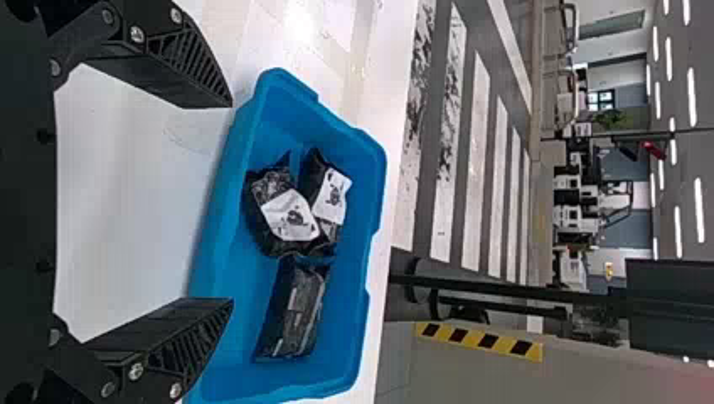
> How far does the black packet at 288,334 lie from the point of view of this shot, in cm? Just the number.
42.1
